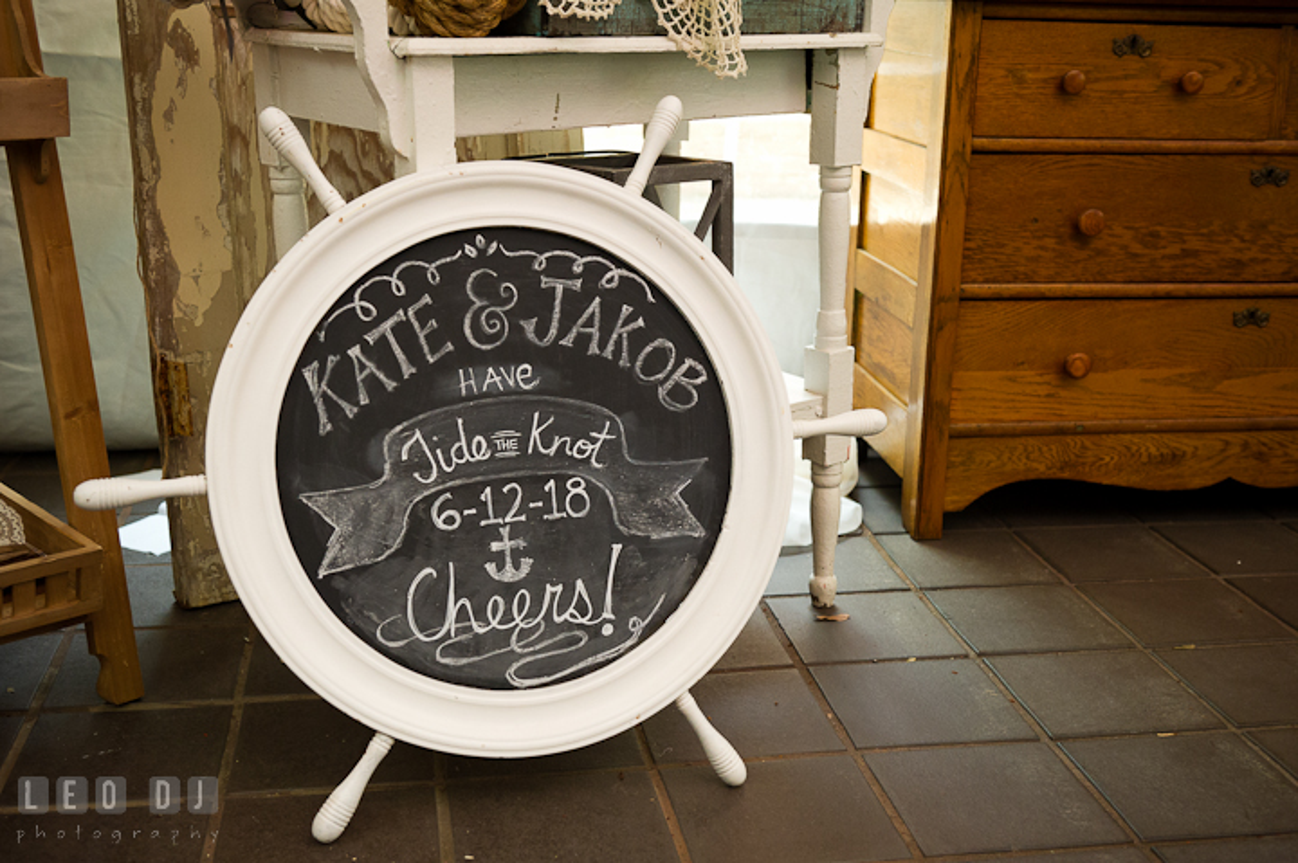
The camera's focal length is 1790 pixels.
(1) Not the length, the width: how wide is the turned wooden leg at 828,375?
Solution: 5.6 centimetres
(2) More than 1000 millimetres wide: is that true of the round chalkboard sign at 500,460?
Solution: no
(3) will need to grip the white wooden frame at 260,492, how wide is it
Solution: 60.8 centimetres
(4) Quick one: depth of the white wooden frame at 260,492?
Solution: 179.2 centimetres
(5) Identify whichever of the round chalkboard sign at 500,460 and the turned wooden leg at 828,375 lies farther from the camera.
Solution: the turned wooden leg
